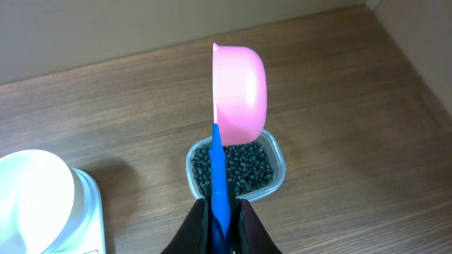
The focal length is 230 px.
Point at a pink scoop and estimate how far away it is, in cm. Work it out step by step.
Pixel: (237, 69)
Edge pixels: (239, 46), (239, 144)
Apparent span = 144 - 46 = 98 px
Real span: about 6.2 cm
Depth = focal length * real span / apparent span = 230 * 6.2 / 98 = 14.6 cm
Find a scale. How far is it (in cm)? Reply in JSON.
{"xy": [83, 242], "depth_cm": 38.1}
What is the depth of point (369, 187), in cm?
43.6
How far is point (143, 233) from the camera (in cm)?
40.7
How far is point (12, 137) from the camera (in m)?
0.480
